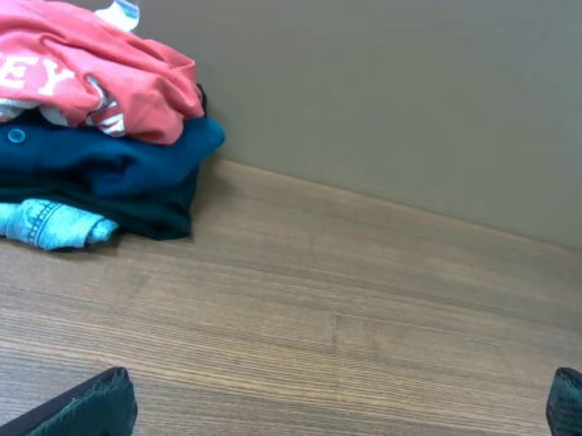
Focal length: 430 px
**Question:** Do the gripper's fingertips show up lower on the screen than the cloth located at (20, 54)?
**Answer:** Yes.

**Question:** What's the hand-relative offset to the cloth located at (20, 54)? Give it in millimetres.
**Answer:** The fingertips need to go 265 millimeters to the left, 55 millimeters up and 304 millimeters forward.

